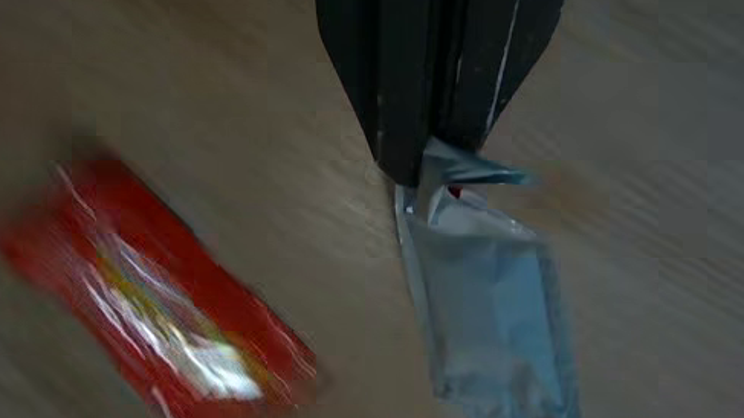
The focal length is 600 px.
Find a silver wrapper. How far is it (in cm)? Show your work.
Pixel: (494, 310)
Edges: (423, 326), (559, 294)
Span in pixels = √((559 - 423)² + (326 - 294)²) = 140 px
Physical span ≈ 3.2 cm
Depth = focal length · physical span / span in pixels = 600 · 3.2 / 140 = 13.7 cm
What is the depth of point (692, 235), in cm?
14.4
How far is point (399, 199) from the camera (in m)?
0.125
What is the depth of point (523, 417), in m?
0.152
